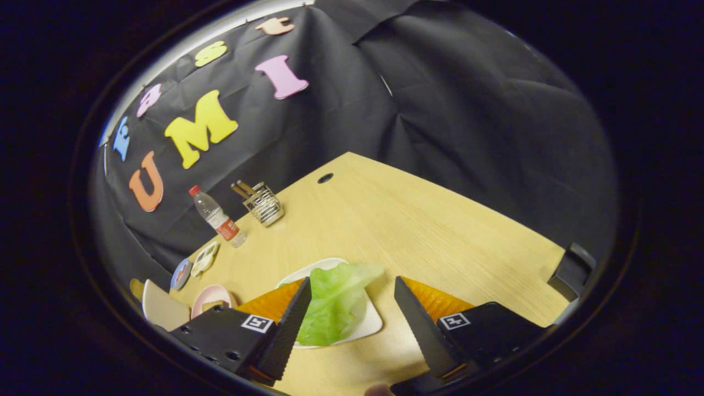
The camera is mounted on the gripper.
The segment joining the plastic bottle @ (x=219, y=216) and the wooden table @ (x=417, y=220) has a length of 19.4 inches.
Comparing the plastic bottle @ (x=219, y=216) and the wooden table @ (x=417, y=220), the more distant object is the plastic bottle.
The distance between the lens and the spot at pixel (x=269, y=163) is 28.8 inches.
The distance between the lens and the white tray @ (x=372, y=324) is 5.4 inches.
Relative to the camera, the spot at pixel (x=449, y=228) sits at a depth of 8.7 inches.
The range from the camera to the spot at pixel (x=306, y=263) is 10.8 inches.
The distance separating the white tray @ (x=372, y=324) and the spot at pixel (x=269, y=163) is roughly 31.8 inches.
